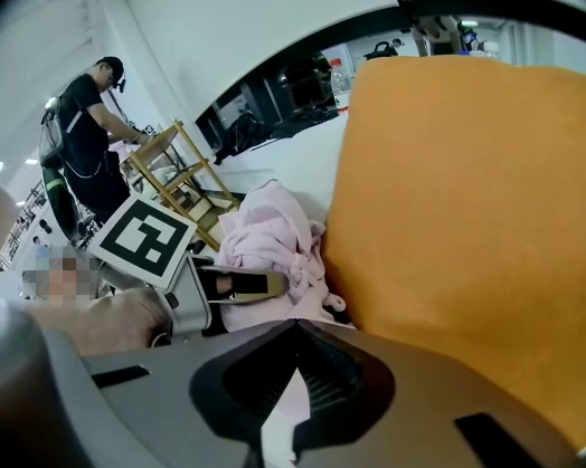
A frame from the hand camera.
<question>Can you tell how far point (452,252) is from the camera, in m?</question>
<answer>Roughly 0.093 m from the viewpoint.</answer>
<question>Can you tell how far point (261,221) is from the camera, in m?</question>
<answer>Roughly 0.232 m from the viewpoint.</answer>
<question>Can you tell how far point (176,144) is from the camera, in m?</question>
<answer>Roughly 1.353 m from the viewpoint.</answer>
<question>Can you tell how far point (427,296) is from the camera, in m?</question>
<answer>Roughly 0.112 m from the viewpoint.</answer>
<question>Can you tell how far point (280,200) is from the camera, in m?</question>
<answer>Roughly 0.231 m from the viewpoint.</answer>
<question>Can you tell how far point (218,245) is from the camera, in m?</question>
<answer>Roughly 0.884 m from the viewpoint.</answer>
